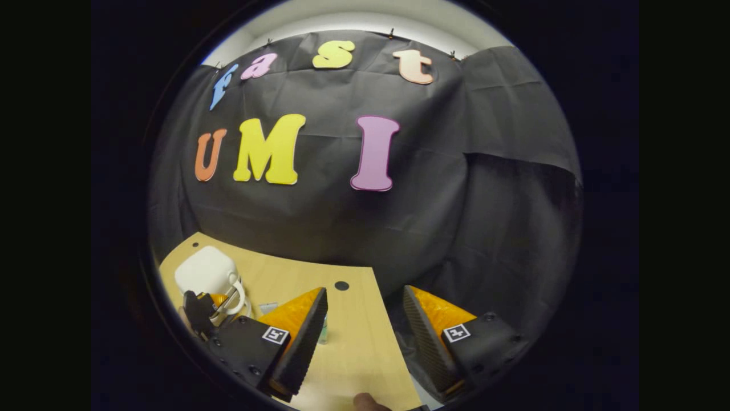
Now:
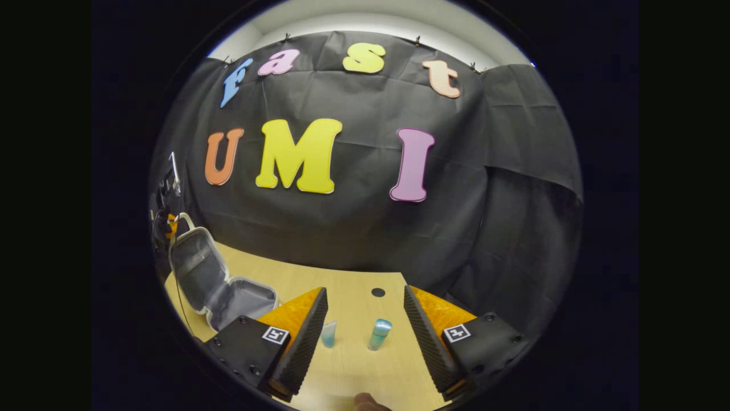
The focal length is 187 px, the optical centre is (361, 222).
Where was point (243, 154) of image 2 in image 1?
[224, 152]
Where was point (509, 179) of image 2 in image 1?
[491, 165]
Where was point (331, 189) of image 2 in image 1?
[294, 180]
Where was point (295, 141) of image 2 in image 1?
[265, 137]
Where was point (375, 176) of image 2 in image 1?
[335, 165]
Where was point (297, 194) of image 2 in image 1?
[267, 186]
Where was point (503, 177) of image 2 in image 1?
[485, 164]
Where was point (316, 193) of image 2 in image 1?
[282, 184]
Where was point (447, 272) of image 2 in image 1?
[425, 268]
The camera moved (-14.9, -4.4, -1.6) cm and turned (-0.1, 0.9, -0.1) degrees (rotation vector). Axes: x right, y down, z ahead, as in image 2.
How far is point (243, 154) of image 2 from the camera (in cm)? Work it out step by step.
Same point in image 1: (224, 152)
Lens distortion: too large to triangulate
Depth by eye ~ 64.1 cm
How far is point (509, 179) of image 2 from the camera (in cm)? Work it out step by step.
Same point in image 1: (491, 165)
Lens distortion: too large to triangulate
Depth by eye ~ 67.3 cm
